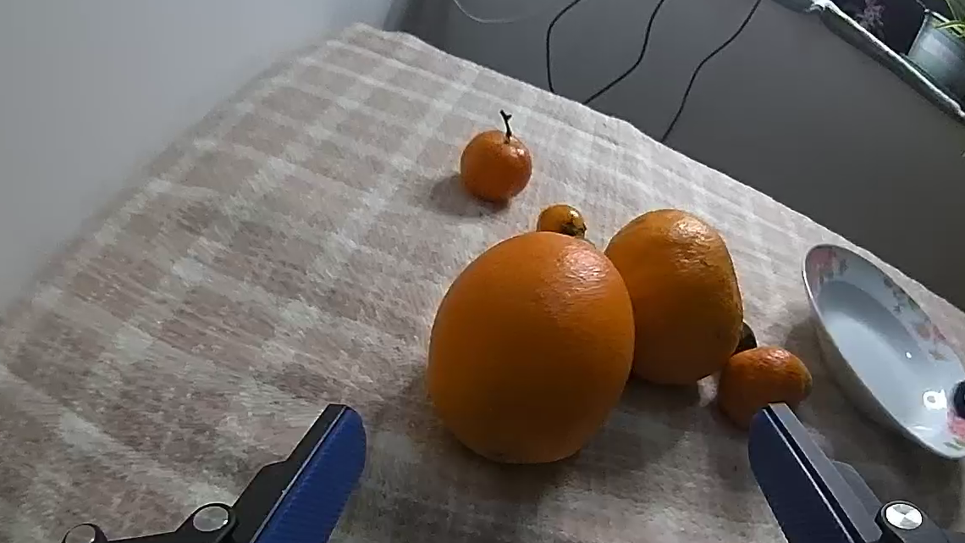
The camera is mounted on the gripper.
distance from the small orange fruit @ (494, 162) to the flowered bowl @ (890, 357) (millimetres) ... 300
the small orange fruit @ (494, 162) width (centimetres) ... 3.7
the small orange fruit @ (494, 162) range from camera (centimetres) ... 25.5
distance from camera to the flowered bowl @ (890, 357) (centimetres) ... 31.5
